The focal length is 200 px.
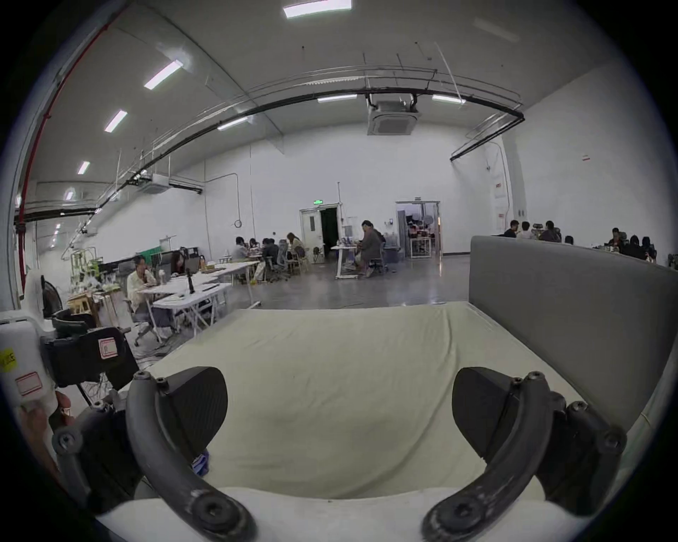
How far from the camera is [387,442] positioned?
16.78 inches

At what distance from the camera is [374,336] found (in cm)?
106.4

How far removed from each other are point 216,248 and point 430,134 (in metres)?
10.037

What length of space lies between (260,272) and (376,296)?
3.117 metres

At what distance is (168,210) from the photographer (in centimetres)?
759.8

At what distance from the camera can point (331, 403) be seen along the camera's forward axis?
61.2cm

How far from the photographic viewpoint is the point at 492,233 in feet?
20.875

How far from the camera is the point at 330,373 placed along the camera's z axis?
30.98 inches

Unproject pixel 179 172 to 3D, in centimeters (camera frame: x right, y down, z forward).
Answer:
(-801.4, -498.4, 720.4)

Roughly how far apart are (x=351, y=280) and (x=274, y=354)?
3.746 m

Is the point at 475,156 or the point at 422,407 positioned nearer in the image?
the point at 422,407

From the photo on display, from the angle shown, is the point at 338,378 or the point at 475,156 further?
the point at 475,156

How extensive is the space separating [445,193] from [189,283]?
308.62 inches

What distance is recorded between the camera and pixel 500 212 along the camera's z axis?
18.609ft

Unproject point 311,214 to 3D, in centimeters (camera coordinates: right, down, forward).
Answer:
(-99.5, -208.4, 717.3)

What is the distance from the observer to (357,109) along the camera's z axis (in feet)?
17.457

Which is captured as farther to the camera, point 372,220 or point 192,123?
point 372,220

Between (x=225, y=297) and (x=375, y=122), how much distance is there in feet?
13.516

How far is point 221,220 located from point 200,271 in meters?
6.188

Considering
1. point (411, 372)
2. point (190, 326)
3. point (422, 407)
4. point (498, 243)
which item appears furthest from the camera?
point (190, 326)

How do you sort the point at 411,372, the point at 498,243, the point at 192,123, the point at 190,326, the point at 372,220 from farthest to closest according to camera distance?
the point at 372,220 > the point at 192,123 > the point at 190,326 > the point at 498,243 > the point at 411,372

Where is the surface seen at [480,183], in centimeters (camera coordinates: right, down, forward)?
(552.3, -343.5, 608.7)

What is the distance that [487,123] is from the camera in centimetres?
470.1
